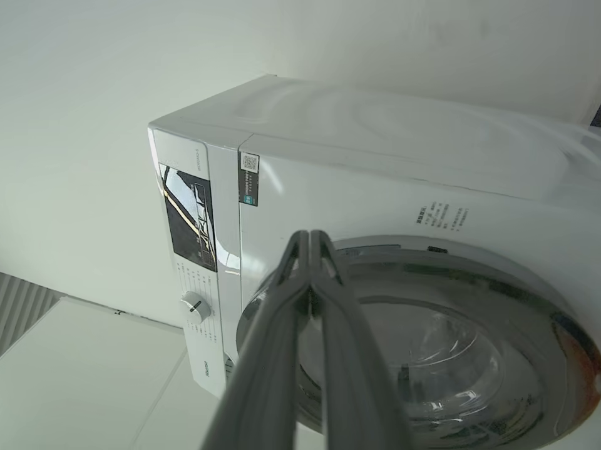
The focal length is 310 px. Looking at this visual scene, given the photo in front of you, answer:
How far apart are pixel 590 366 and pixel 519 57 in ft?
2.333

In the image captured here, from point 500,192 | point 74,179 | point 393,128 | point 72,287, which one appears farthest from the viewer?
point 72,287

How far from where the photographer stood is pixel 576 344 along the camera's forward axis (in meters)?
0.309

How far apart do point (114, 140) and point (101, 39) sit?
1.054ft

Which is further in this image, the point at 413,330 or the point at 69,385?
the point at 69,385

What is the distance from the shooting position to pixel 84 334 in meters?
1.546

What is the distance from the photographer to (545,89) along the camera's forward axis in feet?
2.405

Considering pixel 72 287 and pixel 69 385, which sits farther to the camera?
pixel 72 287

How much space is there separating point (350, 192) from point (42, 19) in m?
1.185

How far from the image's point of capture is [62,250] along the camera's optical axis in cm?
152.8

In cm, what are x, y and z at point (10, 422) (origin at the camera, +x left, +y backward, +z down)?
(115.2, -118.6, 78.7)

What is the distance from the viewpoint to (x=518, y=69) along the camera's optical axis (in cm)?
72.4

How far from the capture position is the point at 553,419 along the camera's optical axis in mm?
393

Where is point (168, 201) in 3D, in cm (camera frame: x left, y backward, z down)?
(17.7, -41.6, -3.2)

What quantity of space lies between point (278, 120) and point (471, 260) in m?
0.298

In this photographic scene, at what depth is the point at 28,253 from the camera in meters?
1.614

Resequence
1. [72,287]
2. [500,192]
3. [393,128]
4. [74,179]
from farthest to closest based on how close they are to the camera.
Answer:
1. [72,287]
2. [74,179]
3. [393,128]
4. [500,192]

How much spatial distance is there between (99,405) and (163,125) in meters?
1.439

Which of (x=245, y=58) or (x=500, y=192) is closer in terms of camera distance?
(x=500, y=192)

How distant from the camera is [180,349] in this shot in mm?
1525

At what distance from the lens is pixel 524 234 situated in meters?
0.306

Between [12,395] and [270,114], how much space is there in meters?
1.677

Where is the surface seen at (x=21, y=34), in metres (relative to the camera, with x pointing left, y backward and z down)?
(0.895, -0.952, -0.611)
